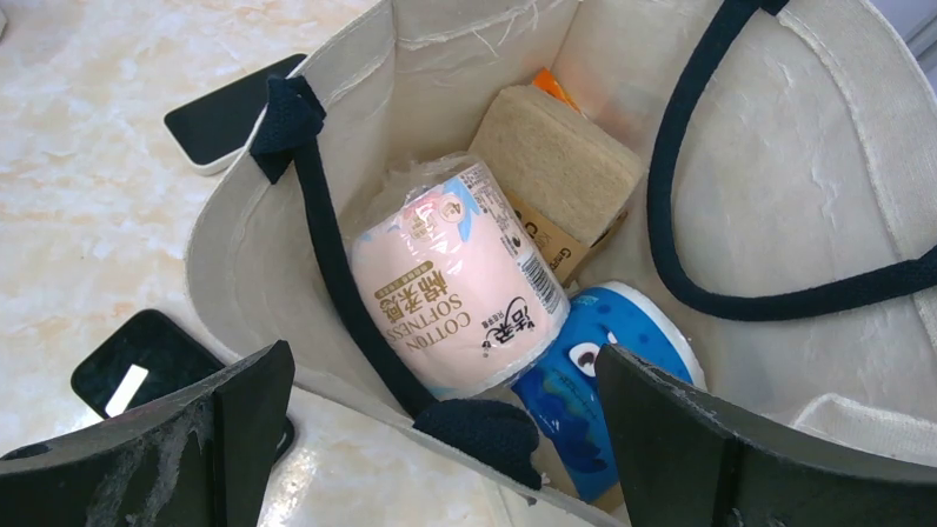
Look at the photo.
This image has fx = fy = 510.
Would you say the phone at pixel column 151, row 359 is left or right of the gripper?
Left, as far as I can tell.
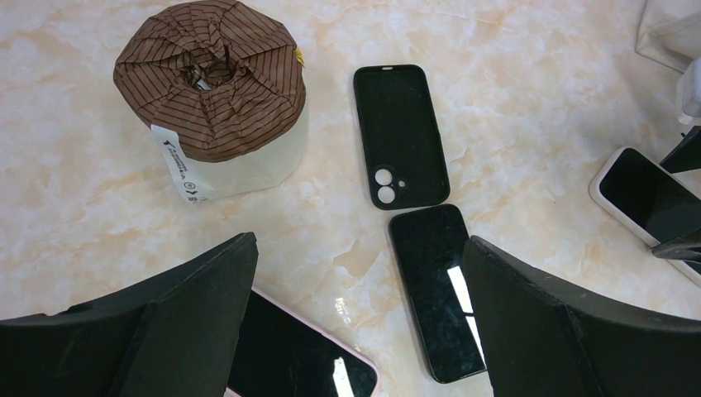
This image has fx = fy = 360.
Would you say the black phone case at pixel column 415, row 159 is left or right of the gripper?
Right, as far as I can tell.
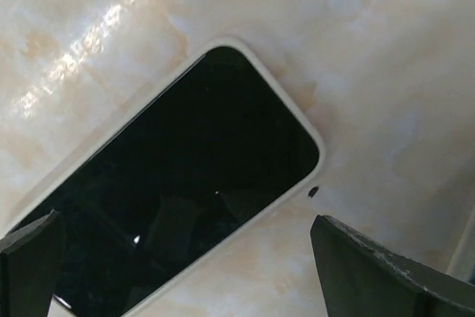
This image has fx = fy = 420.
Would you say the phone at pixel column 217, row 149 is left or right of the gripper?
Right, as far as I can tell.
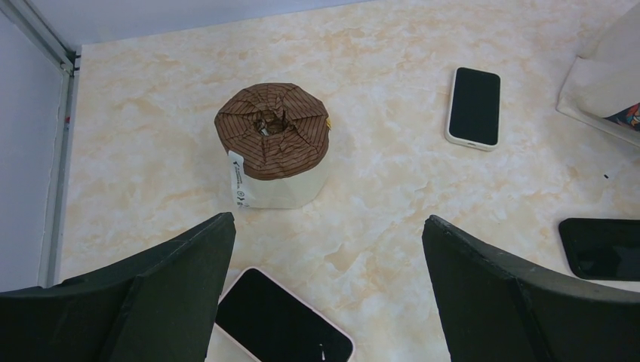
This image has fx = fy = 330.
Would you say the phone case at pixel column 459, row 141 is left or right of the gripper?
Right, as far as I can tell.
